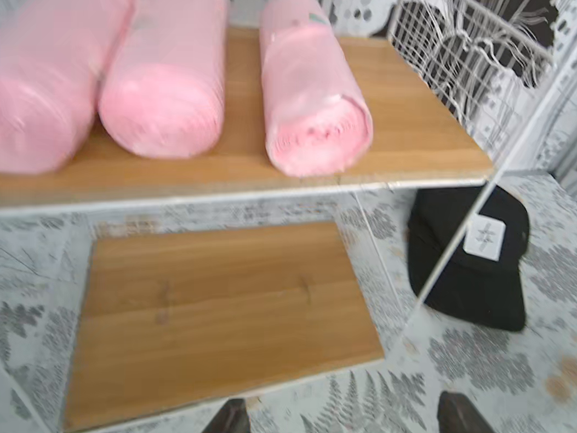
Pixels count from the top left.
Pick the one farther from the gripper's fingertips: the black cap at 474,293 or the roll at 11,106?
Answer: The black cap.
With the bottom board at 215,314 as reference, answer right or left: where is the black cap at 474,293 in the image?
Answer: Right.
On the screen, to get to the bottom board at 215,314, which vertical direction does the roll need to take?
Answer: Down.
Tell me whether the roll has to head closer to the camera or farther from the camera to reach the bottom board at 215,314.
Answer: Farther.
